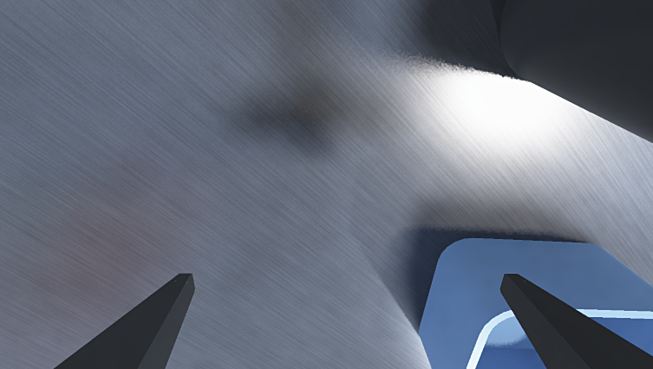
Q: Okay, the spot at pixel [461, 87] versus the tray at pixel [507, 348]: which one's closer to the camera?
A. the spot at pixel [461, 87] B. the tray at pixel [507, 348]
A: A
Q: Okay, the spot at pixel [375, 317] versus the spot at pixel [202, 59]: which one's closer to the camera?
A. the spot at pixel [202, 59] B. the spot at pixel [375, 317]
A: A
Q: Okay, the spot at pixel [146, 252] versus the spot at pixel [141, 145]: which one's closer to the camera?
A. the spot at pixel [141, 145] B. the spot at pixel [146, 252]
A: A
Q: need distance the tray at pixel [507, 348] to the spot at pixel [202, 59]
A. 3.0 inches B. 9.3 inches C. 5.2 inches D. 1.7 inches
A: B
Q: What's the distance to the spot at pixel [162, 131] from the camera position?
A. 5.9 inches B. 2.8 inches C. 1.3 inches D. 0.6 inches
A: A
Q: Taking depth into account, what's the distance between the spot at pixel [162, 131] and the spot at pixel [546, 287]?
A. 4.8 inches B. 7.1 inches
A: B
Q: Based on this photo, what's the distance between the spot at pixel [375, 317] and the spot at pixel [141, 145]?
A. 11.2 inches B. 6.1 inches
A: B
